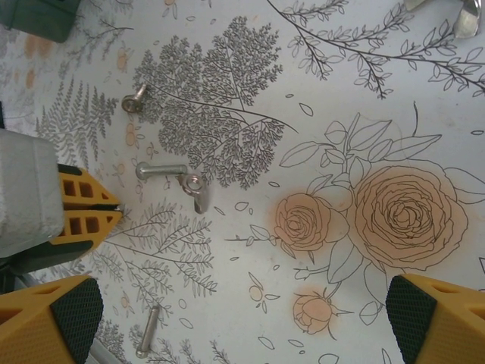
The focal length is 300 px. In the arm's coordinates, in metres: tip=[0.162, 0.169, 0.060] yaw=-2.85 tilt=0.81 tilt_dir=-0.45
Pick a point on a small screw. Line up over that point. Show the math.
Small screw: pixel (144, 348)
Spot straight below the gripper: (311, 262)
Gap right in the picture ≈ -0.116 m
Gap up in the picture ≈ -0.070 m
Picture right, in the arm's axes = (cos(yaw), sin(yaw)) = (cos(-2.85), sin(-2.85)) = (-0.958, -0.287)
Picture up, in the arm's axes = (-sin(yaw), cos(yaw)) = (0.287, -0.958)
Move = gap right × picture right + gap up × picture up = -0.116 × (-0.958, -0.287) + (-0.070) × (0.287, -0.958) = (0.091, 0.100) m
New position = tip + move = (0.162, 0.169) + (0.091, 0.100) = (0.253, 0.269) m
Length of the move = √(0.091² + 0.100²) = 0.135 m
Already lined up (within 0.02 m)? 0.135 ≥ 0.02, so no
